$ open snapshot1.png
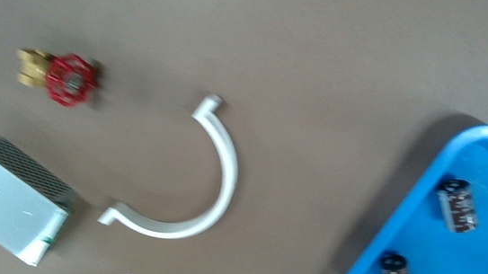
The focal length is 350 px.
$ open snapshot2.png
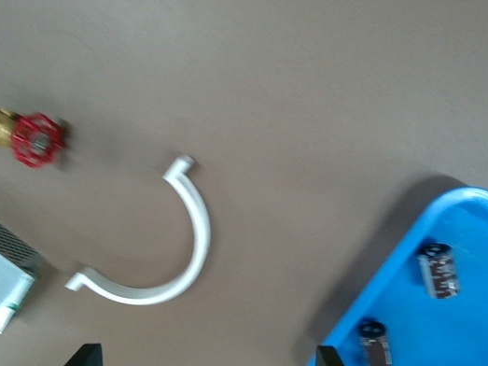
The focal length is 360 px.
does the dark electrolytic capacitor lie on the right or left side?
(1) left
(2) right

(2)

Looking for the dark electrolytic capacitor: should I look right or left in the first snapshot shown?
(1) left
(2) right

(2)

